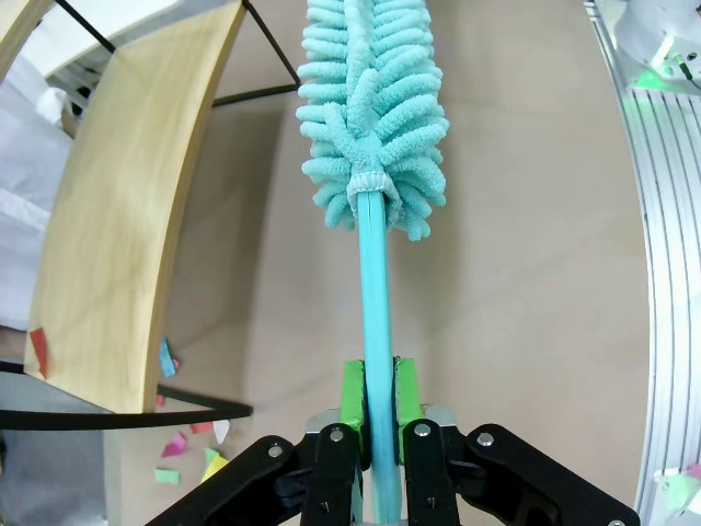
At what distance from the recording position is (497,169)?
0.38 meters

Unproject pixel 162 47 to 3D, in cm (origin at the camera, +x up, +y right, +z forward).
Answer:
(24.1, -21.0, 34.8)

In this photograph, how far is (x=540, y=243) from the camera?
1.157ft

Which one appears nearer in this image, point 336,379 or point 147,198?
point 147,198

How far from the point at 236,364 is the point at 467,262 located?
26.2cm

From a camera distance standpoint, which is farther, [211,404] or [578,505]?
[211,404]

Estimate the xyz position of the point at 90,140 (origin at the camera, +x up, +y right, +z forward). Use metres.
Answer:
(0.139, -0.285, 0.344)

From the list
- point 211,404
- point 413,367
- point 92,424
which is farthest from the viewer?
point 211,404

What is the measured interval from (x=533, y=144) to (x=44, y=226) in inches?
26.09

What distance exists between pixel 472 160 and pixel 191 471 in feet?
1.53

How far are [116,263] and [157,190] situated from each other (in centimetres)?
6.9

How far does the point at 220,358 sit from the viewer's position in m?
0.42

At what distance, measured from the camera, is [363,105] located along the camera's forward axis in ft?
0.44

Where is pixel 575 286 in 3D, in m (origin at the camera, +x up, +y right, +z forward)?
(-0.015, 0.205, 0.334)

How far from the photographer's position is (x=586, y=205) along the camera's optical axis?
34.7 cm

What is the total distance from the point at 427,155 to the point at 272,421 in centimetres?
33.0

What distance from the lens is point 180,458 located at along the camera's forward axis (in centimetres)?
40.1

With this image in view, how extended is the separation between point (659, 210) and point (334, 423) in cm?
56.9

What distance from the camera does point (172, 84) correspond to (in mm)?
322

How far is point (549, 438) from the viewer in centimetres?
30.7

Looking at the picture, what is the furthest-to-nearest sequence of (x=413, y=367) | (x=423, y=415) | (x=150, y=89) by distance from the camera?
(x=150, y=89), (x=413, y=367), (x=423, y=415)

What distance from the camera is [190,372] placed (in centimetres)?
42.4

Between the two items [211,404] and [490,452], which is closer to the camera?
[490,452]
